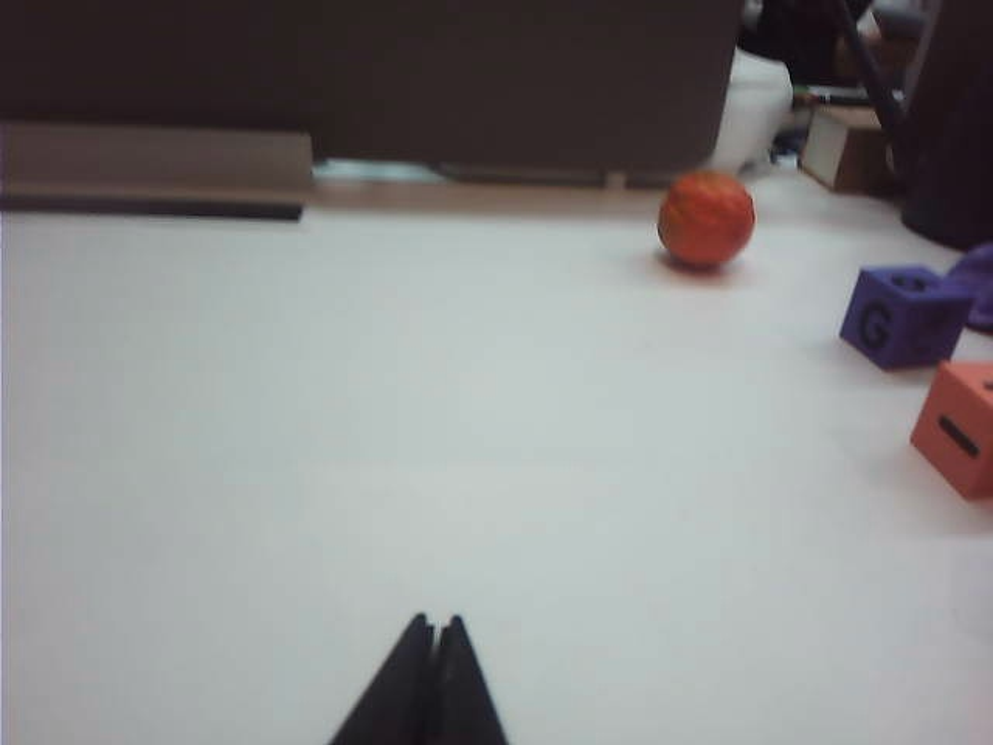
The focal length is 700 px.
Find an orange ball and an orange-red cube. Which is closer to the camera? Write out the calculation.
Orange ball: pixel (706, 219), depth ≈ 56.0 cm
Orange-red cube: pixel (959, 430), depth ≈ 36.4 cm
Depths: 36.4 < 56.0
Answer: orange-red cube
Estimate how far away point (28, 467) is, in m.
0.340
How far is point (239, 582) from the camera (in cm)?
28.9
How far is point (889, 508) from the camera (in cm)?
35.1
